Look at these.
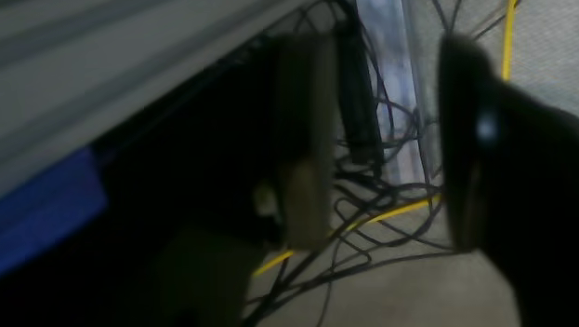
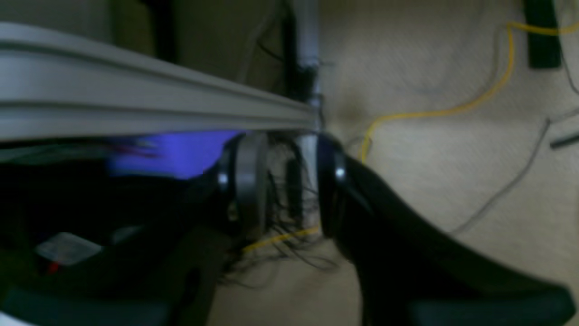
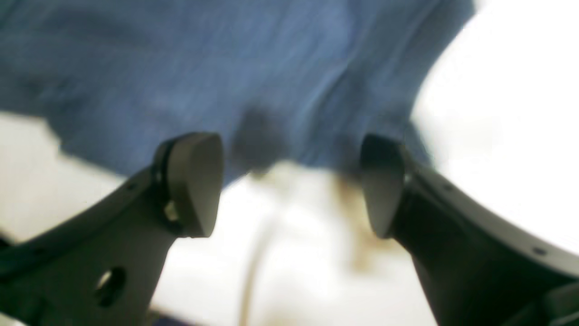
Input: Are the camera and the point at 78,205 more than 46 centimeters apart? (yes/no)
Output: No
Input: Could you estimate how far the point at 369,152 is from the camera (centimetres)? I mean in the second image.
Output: 83.0 centimeters
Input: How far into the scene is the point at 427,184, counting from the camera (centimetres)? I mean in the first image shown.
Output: 72.1 centimeters
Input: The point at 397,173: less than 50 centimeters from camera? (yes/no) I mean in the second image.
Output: No
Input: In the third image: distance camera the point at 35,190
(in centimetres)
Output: 24.8 centimeters
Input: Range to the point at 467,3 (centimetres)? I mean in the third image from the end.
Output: 65.6 centimeters
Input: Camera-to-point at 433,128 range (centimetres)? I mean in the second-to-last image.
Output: 75.5 centimeters
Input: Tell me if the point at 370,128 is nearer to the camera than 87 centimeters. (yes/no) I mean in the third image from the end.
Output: Yes
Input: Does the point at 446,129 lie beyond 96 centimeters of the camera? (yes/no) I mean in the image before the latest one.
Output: No
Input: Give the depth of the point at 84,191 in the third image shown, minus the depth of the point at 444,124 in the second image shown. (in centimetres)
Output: -51.3 centimeters
